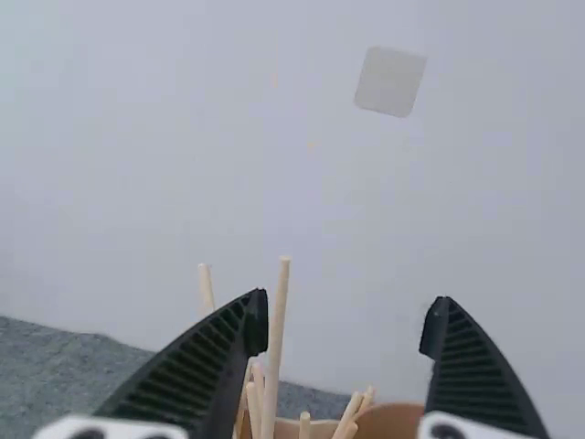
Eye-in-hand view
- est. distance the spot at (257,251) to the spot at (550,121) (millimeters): 311
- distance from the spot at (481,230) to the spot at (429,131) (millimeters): 115
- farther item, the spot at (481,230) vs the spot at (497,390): spot at (481,230)
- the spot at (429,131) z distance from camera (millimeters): 383
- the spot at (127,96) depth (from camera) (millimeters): 416
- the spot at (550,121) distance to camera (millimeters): 366
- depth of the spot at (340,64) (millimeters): 373
